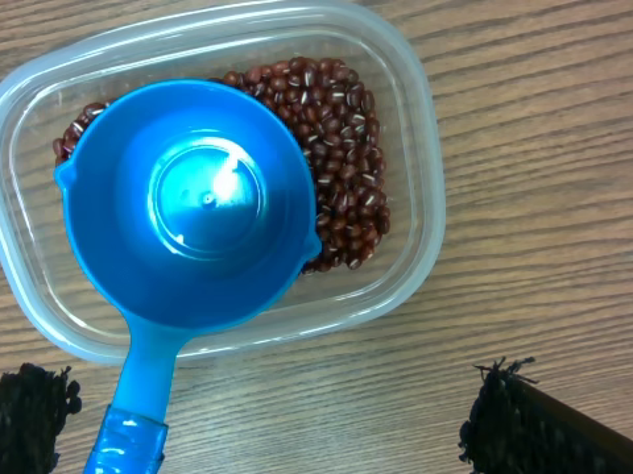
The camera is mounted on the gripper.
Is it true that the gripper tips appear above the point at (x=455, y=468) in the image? yes
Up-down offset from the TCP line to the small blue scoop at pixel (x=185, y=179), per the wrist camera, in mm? up: 17
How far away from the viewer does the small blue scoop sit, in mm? 181
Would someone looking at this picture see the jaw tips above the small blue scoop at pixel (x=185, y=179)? no
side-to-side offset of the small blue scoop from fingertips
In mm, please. left: 38
